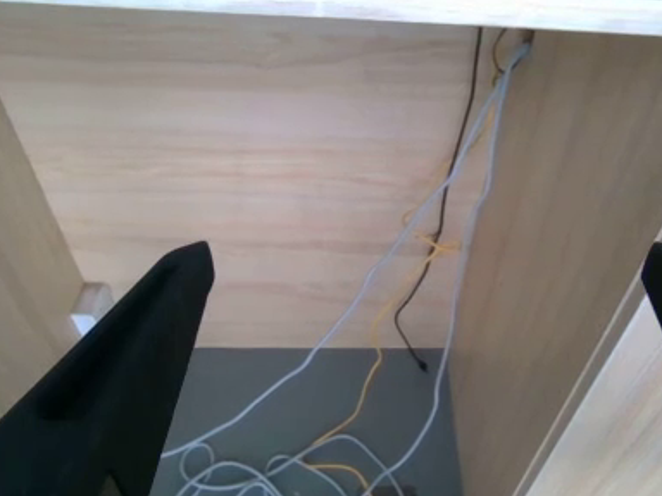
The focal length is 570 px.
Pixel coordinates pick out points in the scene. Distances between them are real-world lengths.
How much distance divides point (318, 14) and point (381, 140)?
62.1cm

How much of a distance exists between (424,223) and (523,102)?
0.307 metres

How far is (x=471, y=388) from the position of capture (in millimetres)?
979

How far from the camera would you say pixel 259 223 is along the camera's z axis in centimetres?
102.7

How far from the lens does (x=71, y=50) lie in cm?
84.0

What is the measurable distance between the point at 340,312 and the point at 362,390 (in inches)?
6.47

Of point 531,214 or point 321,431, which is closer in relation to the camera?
point 531,214

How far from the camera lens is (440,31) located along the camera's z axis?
781mm

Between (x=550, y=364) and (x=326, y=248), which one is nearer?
(x=550, y=364)

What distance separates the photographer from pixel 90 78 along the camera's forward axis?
2.843ft

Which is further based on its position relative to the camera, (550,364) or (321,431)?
(321,431)

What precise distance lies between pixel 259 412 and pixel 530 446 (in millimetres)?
613

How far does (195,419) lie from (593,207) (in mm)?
887

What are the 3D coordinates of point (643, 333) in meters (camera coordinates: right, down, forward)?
(0.254, 0.069, 0.446)

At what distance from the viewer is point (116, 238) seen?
1070 millimetres

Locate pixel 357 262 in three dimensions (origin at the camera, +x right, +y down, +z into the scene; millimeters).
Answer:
(52, 30, 1075)

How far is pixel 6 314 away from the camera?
0.899 m

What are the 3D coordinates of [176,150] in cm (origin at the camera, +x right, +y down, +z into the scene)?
(-23.4, -14.7, 93.7)

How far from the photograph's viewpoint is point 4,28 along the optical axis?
0.827 meters

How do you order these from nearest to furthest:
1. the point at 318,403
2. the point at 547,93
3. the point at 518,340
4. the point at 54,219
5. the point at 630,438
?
the point at 630,438, the point at 547,93, the point at 518,340, the point at 54,219, the point at 318,403

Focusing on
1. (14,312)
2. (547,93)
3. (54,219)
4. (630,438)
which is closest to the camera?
(630,438)

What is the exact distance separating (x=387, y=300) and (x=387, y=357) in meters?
0.152

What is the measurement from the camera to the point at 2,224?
2.941ft
